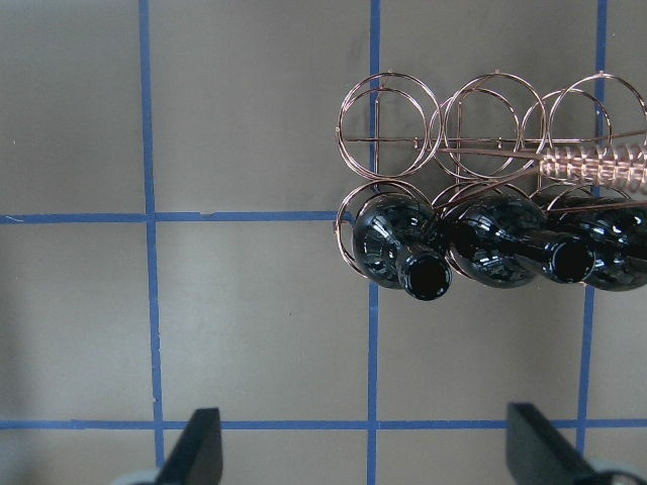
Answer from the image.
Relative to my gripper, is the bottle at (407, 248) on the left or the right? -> From what I can see, right.
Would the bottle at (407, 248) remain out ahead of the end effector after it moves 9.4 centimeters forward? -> yes
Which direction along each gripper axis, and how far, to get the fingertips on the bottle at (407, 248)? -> Shift 3.7 centimeters right, 4.0 centimeters up and 12.9 centimeters forward.
